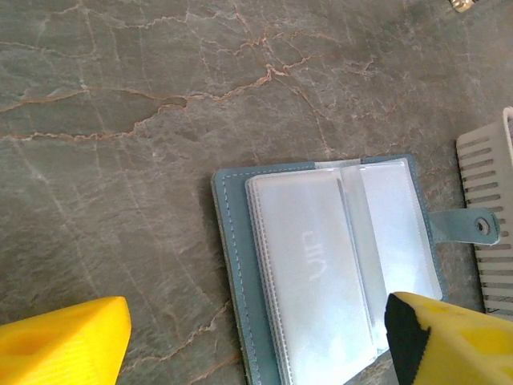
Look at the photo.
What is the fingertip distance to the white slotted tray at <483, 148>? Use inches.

10.1 in

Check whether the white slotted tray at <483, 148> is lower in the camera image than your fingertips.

no

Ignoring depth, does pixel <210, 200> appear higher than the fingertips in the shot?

yes

